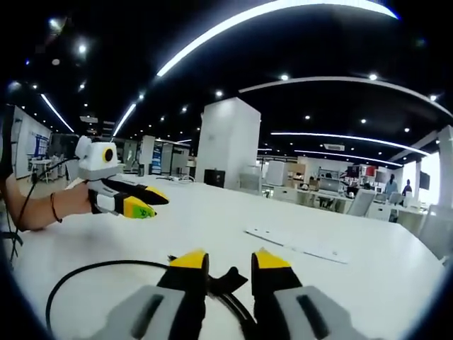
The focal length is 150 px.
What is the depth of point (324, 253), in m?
0.268
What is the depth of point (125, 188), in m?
0.214
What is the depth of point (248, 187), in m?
2.526
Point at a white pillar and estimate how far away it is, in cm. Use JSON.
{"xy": [230, 125], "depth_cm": 273.5}
